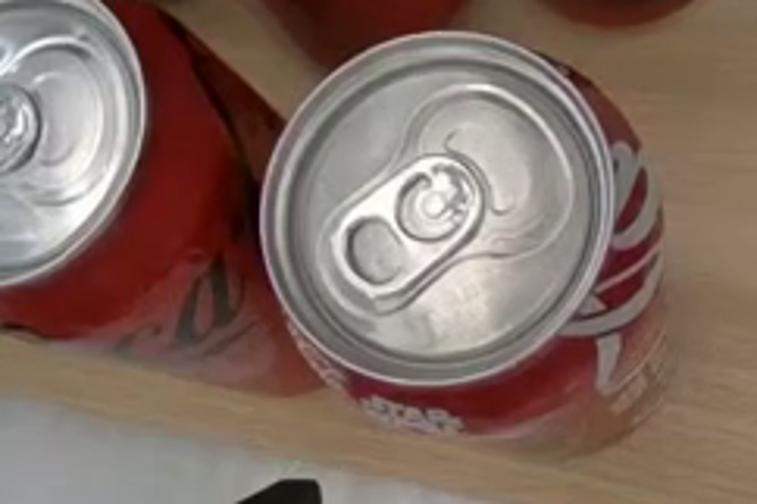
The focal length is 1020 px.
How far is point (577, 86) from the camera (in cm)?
15.1
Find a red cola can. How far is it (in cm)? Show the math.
Pixel: (60, 129)
Opposite edges: (63, 343), (146, 5)
Size in pixels = √((146 - 63)² + (343 - 5)²) = 348 px
Real size ≈ 5.9 cm
Depth = focal length × real size / size in pixels = 1020 × 5.9 / 348 = 17.3 cm
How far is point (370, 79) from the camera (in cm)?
15.2
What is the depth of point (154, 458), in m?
0.329
